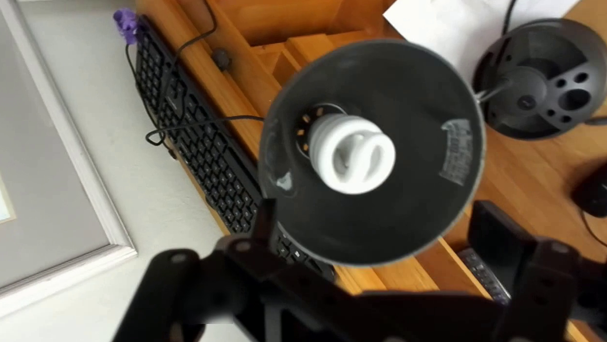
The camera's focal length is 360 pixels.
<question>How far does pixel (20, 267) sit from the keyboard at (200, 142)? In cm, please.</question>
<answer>29</answer>
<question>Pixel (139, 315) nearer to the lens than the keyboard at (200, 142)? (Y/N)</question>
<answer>Y</answer>
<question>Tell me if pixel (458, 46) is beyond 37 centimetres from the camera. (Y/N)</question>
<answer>Y</answer>
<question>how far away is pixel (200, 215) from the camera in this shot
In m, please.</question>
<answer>0.62</answer>
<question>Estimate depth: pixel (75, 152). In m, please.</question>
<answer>0.59</answer>
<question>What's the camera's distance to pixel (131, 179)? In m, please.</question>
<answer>0.61</answer>
